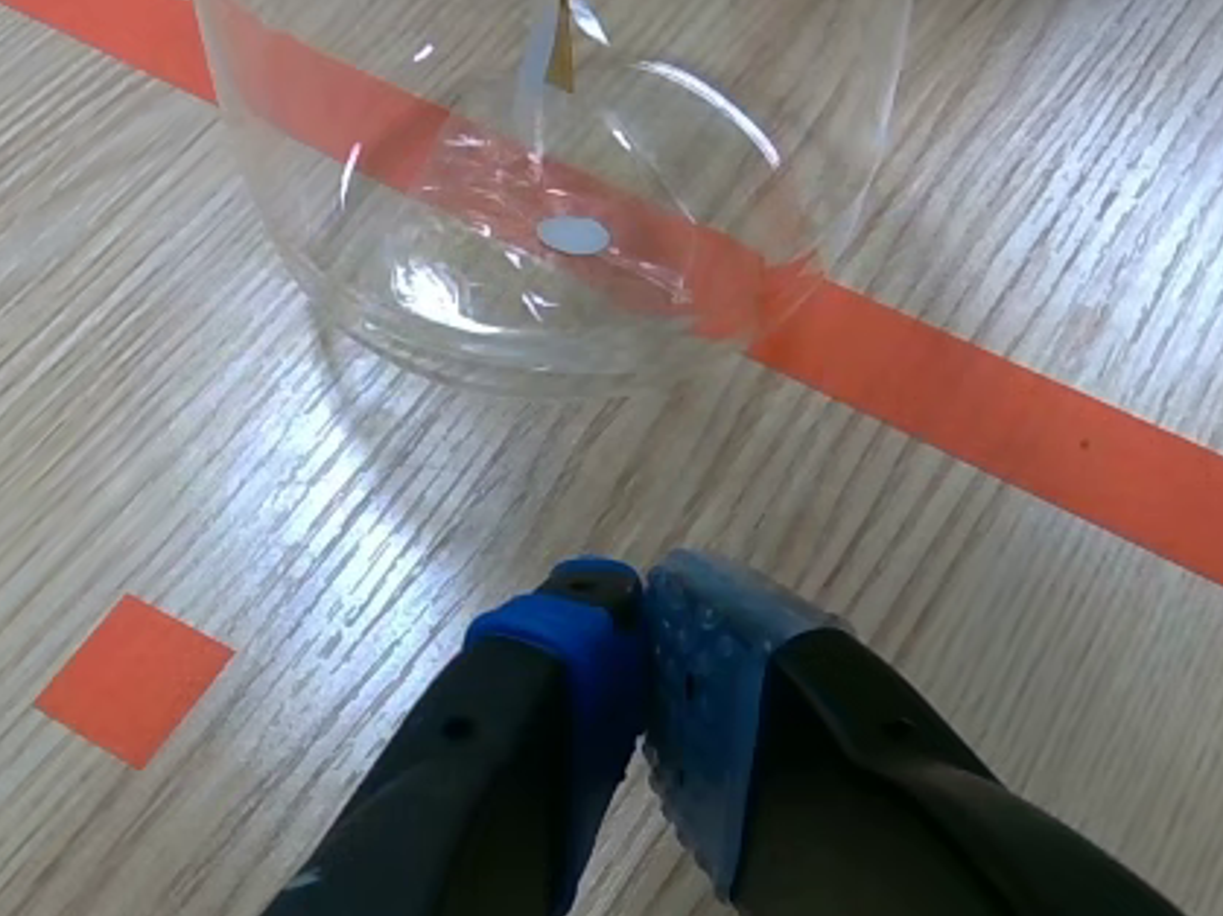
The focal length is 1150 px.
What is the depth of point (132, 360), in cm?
18.4
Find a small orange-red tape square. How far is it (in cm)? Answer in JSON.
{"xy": [138, 675], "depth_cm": 15.8}
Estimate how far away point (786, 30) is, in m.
0.209
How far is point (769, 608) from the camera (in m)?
0.109
